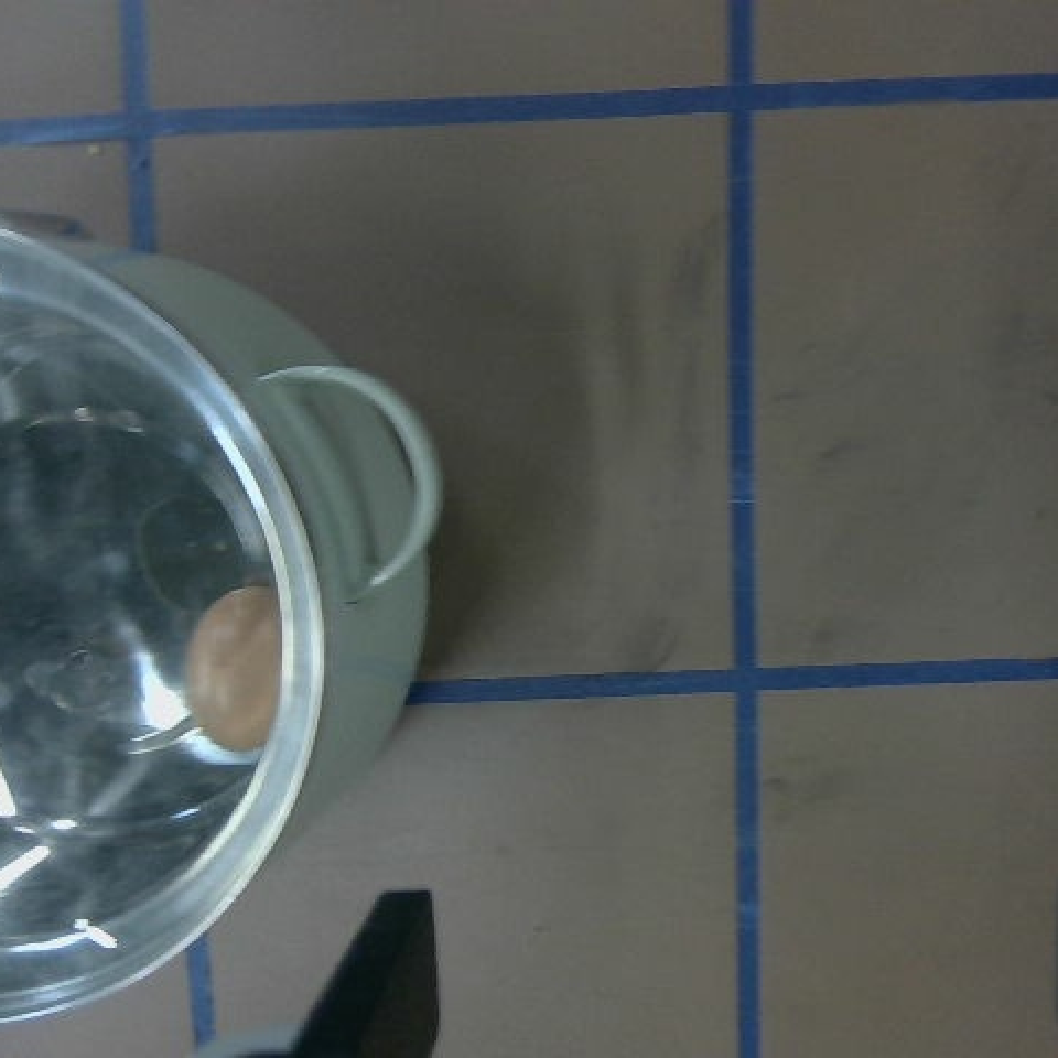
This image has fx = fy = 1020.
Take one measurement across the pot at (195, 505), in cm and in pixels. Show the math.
Physical span ~ 20.8 cm
Opposite edges: (196, 267), (196, 935)
Span in the image = 935 - 267 = 668 px
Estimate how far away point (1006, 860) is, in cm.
44.1
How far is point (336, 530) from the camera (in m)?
0.295
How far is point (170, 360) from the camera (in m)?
0.289
